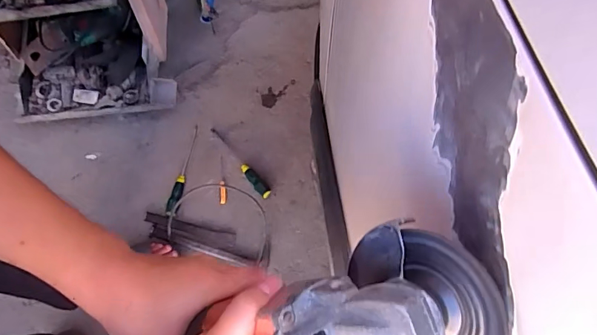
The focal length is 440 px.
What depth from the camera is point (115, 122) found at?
121.4cm

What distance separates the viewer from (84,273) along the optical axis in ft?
1.113

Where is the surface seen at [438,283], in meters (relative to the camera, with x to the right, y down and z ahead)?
(0.085, 0.071, 0.269)

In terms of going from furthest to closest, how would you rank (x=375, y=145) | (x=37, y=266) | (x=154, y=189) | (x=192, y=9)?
(x=192, y=9)
(x=154, y=189)
(x=375, y=145)
(x=37, y=266)

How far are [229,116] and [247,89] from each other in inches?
3.75

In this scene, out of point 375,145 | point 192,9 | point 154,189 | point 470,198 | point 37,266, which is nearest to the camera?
point 470,198

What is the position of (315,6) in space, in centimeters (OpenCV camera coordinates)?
(5.1, -48.1, 131.3)

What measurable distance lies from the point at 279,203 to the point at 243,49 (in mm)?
452

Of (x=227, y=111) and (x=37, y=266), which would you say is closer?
(x=37, y=266)

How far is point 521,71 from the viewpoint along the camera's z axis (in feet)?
0.740

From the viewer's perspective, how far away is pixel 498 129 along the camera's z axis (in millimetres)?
243

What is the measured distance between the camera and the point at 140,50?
108.9 cm

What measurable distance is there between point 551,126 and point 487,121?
0.048 m

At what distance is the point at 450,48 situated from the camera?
295mm

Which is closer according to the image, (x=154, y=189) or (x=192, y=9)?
(x=154, y=189)

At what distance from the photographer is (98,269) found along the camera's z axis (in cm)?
34.2

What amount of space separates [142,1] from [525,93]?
0.989 metres

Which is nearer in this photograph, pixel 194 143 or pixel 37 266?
pixel 37 266

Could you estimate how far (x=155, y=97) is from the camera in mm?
1106

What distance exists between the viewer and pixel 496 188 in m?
0.247

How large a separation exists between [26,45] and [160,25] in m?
0.332

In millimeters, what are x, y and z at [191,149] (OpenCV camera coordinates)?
(-291, -50, 1199)

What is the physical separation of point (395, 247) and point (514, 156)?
3.42 inches
